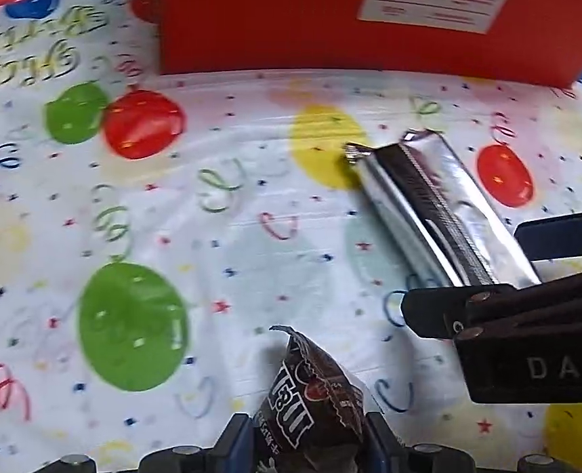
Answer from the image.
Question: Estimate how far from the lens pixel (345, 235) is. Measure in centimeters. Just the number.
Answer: 22.2

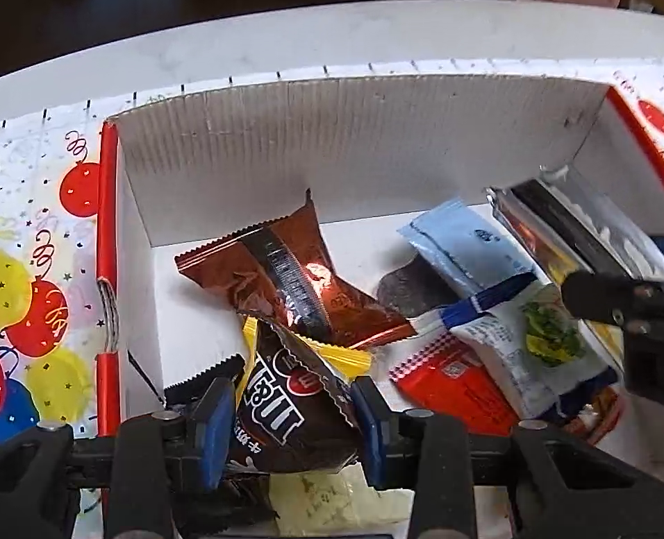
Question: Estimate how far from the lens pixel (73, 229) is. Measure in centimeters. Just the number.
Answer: 30.5

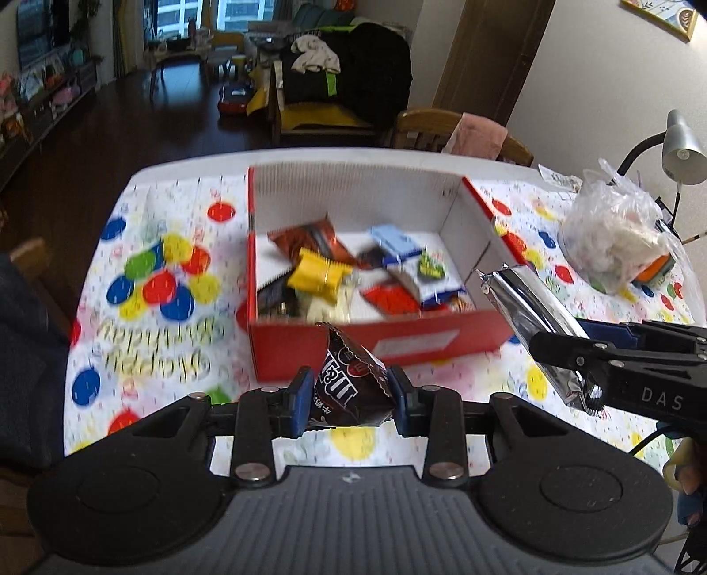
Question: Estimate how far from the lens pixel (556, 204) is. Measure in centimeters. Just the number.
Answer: 63.7

